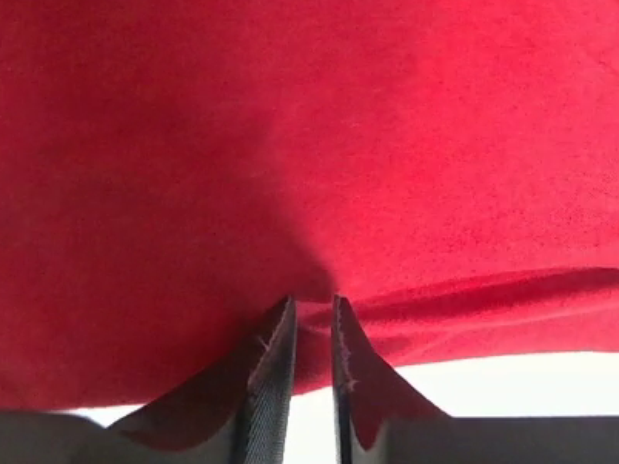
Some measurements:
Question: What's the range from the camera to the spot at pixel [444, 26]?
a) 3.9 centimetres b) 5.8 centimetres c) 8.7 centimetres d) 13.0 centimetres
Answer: d) 13.0 centimetres

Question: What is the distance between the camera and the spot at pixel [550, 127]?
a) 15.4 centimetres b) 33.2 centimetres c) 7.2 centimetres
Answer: a) 15.4 centimetres

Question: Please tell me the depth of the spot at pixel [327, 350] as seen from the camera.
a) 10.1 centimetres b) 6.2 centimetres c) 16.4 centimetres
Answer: c) 16.4 centimetres

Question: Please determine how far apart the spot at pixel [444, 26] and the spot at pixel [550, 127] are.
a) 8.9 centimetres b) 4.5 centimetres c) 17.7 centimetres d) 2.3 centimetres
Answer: b) 4.5 centimetres

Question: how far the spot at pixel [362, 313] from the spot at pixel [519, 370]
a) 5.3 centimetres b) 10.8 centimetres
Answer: b) 10.8 centimetres

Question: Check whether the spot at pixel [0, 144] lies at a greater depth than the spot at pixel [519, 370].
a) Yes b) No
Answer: b) No

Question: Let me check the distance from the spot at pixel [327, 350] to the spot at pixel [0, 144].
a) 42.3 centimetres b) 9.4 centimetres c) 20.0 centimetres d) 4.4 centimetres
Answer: b) 9.4 centimetres

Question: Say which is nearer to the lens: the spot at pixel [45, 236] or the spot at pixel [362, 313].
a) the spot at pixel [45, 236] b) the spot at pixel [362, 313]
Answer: a) the spot at pixel [45, 236]

